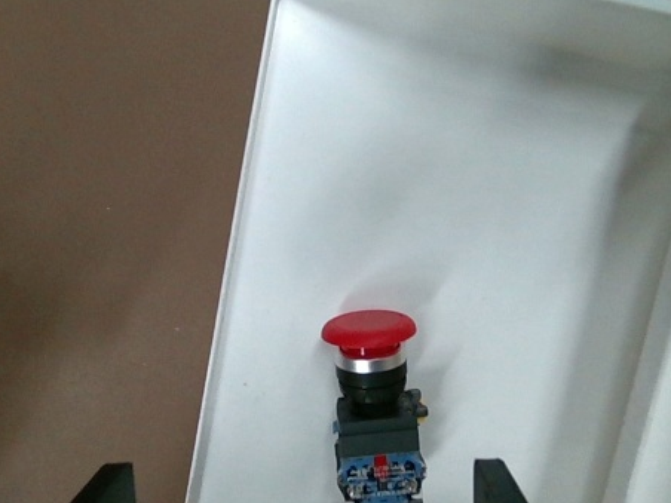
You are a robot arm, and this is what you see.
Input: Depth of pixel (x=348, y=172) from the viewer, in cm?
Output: 24.5 cm
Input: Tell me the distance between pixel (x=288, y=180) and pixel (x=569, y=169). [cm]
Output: 12.1 cm
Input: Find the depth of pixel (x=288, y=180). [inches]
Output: 9.6 in
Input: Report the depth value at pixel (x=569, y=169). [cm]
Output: 24.8 cm
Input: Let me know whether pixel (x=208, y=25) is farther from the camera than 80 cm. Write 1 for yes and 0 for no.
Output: 0
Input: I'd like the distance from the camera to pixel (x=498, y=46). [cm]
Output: 23.0 cm
